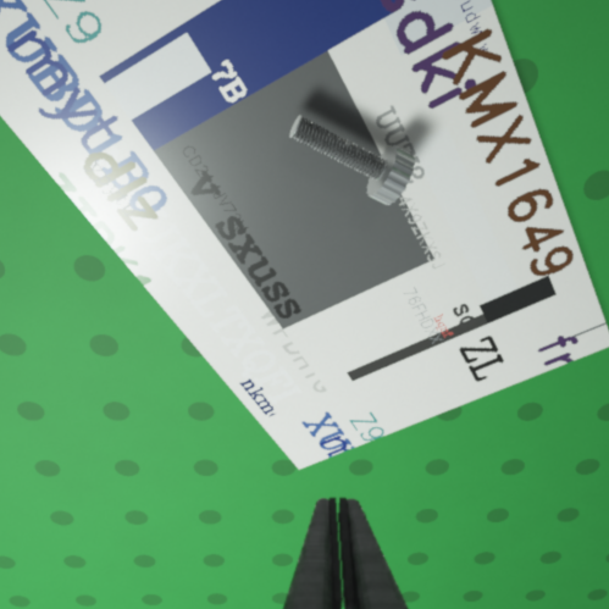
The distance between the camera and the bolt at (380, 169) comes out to 34 cm.
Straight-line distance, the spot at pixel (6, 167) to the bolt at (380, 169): 20 cm.
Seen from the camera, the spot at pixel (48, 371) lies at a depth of 43 cm.
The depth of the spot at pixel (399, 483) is 51 cm.
